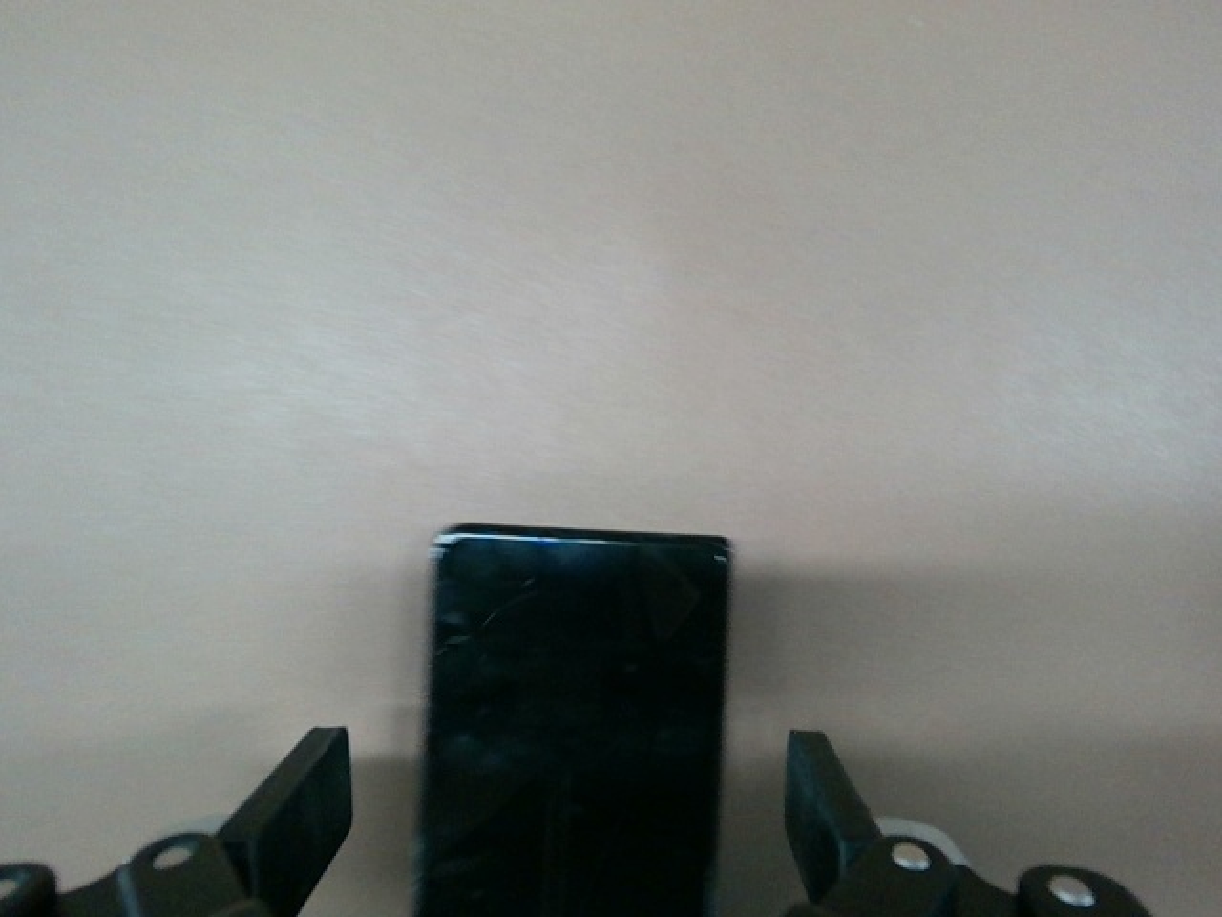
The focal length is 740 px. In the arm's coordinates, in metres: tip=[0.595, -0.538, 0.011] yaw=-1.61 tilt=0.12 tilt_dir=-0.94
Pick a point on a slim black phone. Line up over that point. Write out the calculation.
Slim black phone: pixel (571, 728)
Going straight down, the gripper lands at: (570, 746)
Gap right in the picture ~ 0.001 m
Gap up in the picture ~ 0.005 m
Picture right, in the arm's axes = (cos(yaw), sin(yaw)) = (cos(-1.61), sin(-1.61)) = (-0.039, -0.999)
Picture up, in the arm's axes = (-sin(yaw), cos(yaw)) = (0.999, -0.039)
Move = gap right * picture right + gap up * picture up = 0.001 * (-0.039, -0.999) + 0.005 * (0.999, -0.039) = (0.005, -0.001) m
New position = tip + move = (0.595, -0.538) + (0.005, -0.001) = (0.600, -0.539) m
Length of the move = sqrt(0.005**2 + (-0.001)**2) = 0.005 m
Lined up before moving (within 0.02 m)? 0.005 < 0.02, so yes
